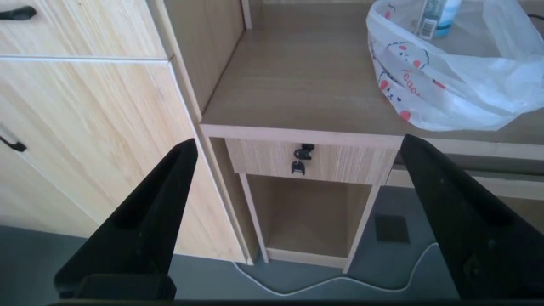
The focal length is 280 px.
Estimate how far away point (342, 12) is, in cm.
66.8
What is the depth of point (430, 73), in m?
0.379
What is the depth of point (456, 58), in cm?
34.6
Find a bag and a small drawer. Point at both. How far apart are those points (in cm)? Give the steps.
Bag: pixel (461, 80), depth ≈ 34.3 cm
Small drawer: pixel (355, 165), depth ≈ 49.5 cm
Offset across the image ≈ 14.0 cm
Depth offset = 49.5 - 34.3 = 15.2 cm
Total distance = √(offset across the image² + depth offset²) = √(14.0² + 15.2²) = 20.7 cm
